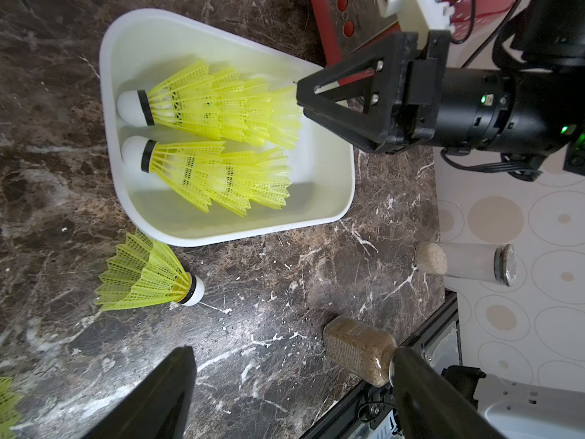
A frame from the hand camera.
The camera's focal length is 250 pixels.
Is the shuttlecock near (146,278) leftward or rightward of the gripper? Left
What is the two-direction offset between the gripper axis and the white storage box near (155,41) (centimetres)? Left: 11 centimeters, then up: 12 centimeters
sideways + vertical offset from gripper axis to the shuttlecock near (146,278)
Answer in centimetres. Left: 10 centimeters, then down: 3 centimeters
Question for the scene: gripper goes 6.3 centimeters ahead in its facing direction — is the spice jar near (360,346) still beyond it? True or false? True
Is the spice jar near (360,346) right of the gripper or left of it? Right
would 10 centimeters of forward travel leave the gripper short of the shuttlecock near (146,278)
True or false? False
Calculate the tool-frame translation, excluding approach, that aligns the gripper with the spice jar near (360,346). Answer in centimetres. Right: 9 centimeters, then down: 18 centimeters
